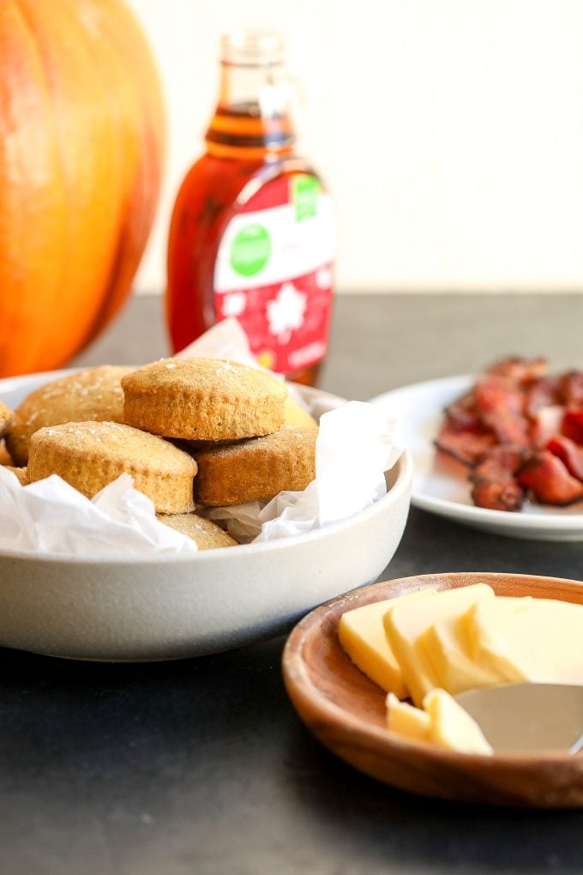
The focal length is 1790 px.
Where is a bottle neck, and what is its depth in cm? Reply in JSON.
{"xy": [251, 115], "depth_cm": 93.4}
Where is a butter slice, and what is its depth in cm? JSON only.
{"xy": [417, 624], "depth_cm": 66.2}
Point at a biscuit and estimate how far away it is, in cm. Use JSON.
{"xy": [112, 461], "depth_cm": 69.4}
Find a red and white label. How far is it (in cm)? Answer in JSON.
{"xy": [279, 271], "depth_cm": 94.8}
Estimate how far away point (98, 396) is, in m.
0.766
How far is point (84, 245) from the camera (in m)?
0.968
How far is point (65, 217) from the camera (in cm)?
95.0
